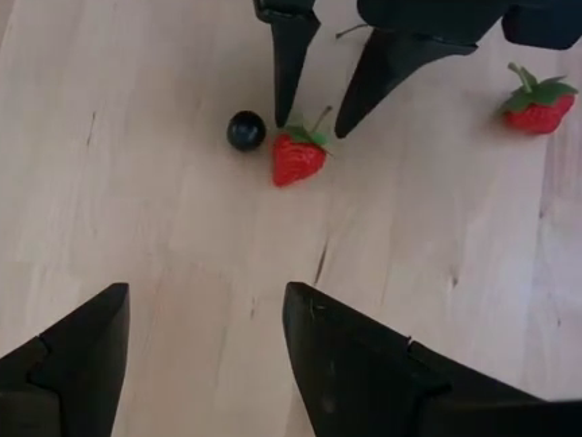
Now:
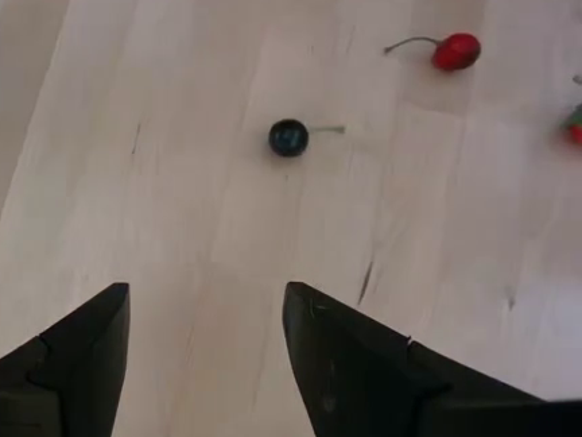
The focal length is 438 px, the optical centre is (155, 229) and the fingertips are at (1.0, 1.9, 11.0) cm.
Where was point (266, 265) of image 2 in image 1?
[225, 253]
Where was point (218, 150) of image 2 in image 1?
[174, 141]
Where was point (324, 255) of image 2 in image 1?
[280, 242]
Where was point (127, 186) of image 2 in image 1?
[83, 177]
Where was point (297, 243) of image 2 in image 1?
[254, 232]
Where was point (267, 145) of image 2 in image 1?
[225, 138]
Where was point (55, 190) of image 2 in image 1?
[10, 182]
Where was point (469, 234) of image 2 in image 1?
[416, 217]
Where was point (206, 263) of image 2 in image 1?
[166, 252]
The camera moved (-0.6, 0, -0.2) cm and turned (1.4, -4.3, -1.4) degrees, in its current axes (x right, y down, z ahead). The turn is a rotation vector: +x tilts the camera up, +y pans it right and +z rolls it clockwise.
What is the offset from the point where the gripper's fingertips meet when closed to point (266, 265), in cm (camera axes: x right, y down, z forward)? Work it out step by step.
Match in image 1: (225, 253)
Lens distortion: small
With the camera's turn undone = (225, 253) rotated by (-1.4, 4.3, 1.4) degrees = (259, 266)
Parallax in x = 259 − 266 = -7 px, too small to triangulate
Estimated depth ≈ 27.9 cm
Right of the camera = (x − centre x) × depth / focal length = (266 − 155) × 27.9 / 438 = 7.1 cm
Down from the camera = (y − centre y) × depth / focal length = (265 − 229) × 27.9 / 438 = 2.3 cm
Offset = (right, down, depth) − fingertips = (7.1, 2.3, 27.9) − (1.0, 1.9, 11.0) = (6.1, 0.4, 16.9) cm
Would closing now pinch that exact spot? no
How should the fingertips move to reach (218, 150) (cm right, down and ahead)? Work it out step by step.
Match in image 1: (174, 141)
Lens distortion: small
With the camera's turn undone = (174, 141) rotated by (-1.4, 4.3, 1.4) degrees = (209, 152)
Parallax in x = 209 − 218 = -9 px, too small to triangulate
Estimated depth ≈ 29.1 cm
Right of the camera = (x − centre x) × depth / focal length = (218 − 155) × 29.1 / 438 = 4.2 cm
Down from the camera = (y − centre y) × depth / focal length = (150 − 229) × 29.1 / 438 = -5.2 cm
Offset = (right, down, depth) − fingertips = (4.2, -5.2, 29.1) − (1.0, 1.9, 11.0) = (3.2, -7.1, 18.1) cm
Would closing now pinch that exact spot? no
